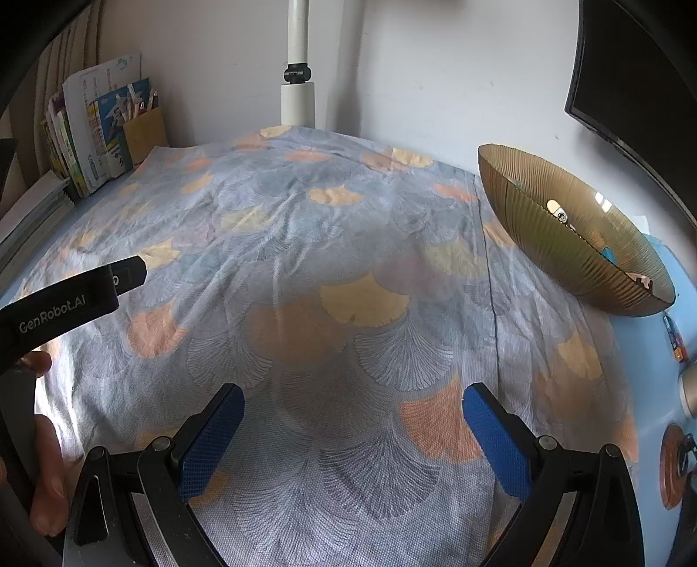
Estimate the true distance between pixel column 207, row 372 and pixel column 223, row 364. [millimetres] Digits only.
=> 11
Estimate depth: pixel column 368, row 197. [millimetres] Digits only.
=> 261
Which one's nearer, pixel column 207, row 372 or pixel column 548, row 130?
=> pixel column 207, row 372
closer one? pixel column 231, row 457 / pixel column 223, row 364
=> pixel column 231, row 457
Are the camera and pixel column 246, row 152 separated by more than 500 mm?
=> No.
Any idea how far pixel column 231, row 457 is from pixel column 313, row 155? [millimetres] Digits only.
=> 321
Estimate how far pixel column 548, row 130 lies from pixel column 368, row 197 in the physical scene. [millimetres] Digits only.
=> 311
